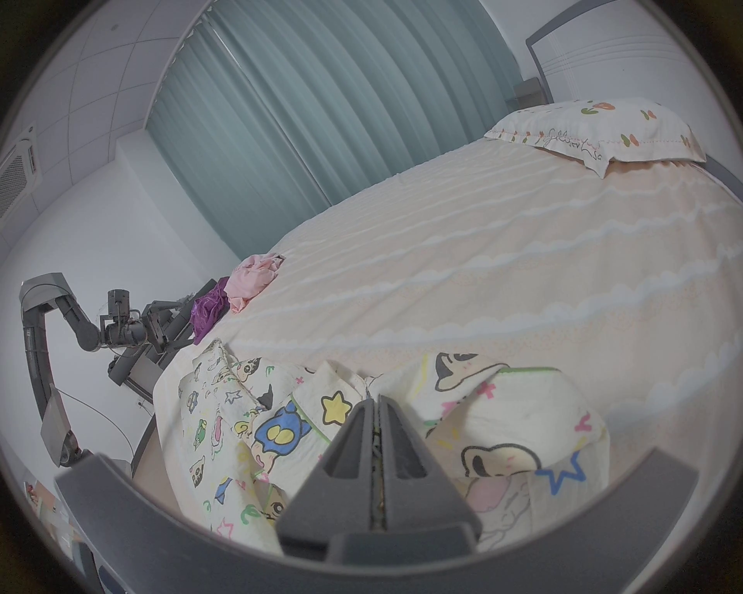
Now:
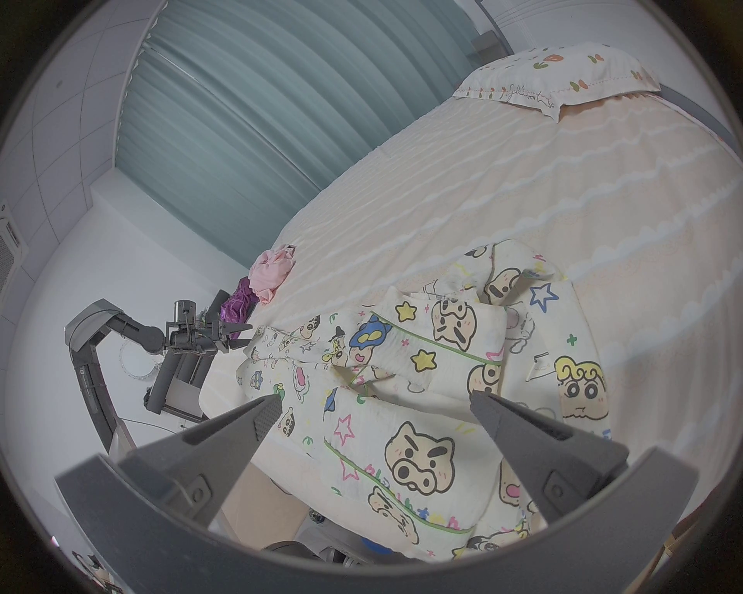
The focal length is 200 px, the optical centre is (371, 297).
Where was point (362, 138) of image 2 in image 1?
[385, 163]
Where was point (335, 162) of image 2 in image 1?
[353, 181]
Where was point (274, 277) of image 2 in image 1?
[250, 286]
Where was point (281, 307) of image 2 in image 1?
[244, 323]
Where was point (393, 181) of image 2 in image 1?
[398, 212]
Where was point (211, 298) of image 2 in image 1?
[200, 285]
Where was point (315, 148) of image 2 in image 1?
[336, 162]
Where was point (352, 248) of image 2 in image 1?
[328, 281]
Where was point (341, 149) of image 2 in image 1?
[361, 169]
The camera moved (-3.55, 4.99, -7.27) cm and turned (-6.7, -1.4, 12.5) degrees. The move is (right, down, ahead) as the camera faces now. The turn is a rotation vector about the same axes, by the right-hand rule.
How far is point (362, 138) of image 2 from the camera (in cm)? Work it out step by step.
Match in image 1: (385, 163)
Lens distortion: too large to triangulate
Depth ≈ 121.5 cm
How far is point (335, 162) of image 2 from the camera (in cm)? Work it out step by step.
Match in image 1: (353, 181)
Lens distortion: too large to triangulate
Depth ≈ 137.5 cm
